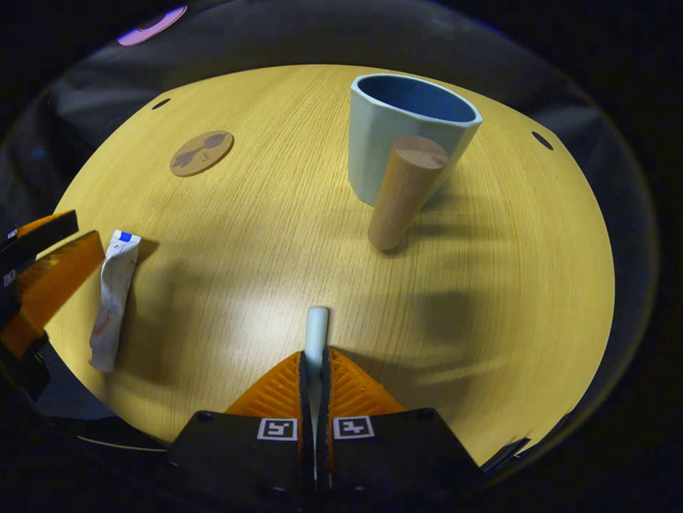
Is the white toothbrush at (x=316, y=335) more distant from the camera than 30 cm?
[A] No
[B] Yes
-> A
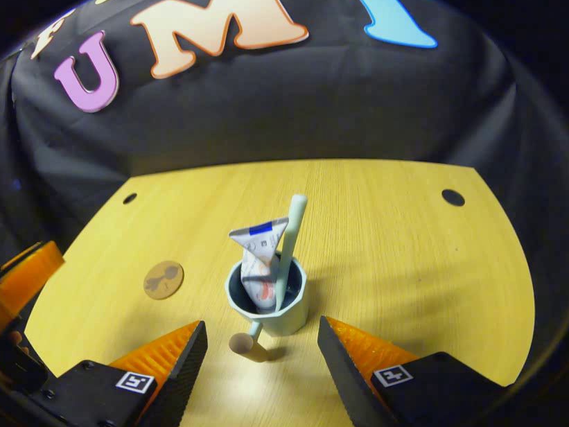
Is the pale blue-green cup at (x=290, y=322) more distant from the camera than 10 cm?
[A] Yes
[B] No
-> A
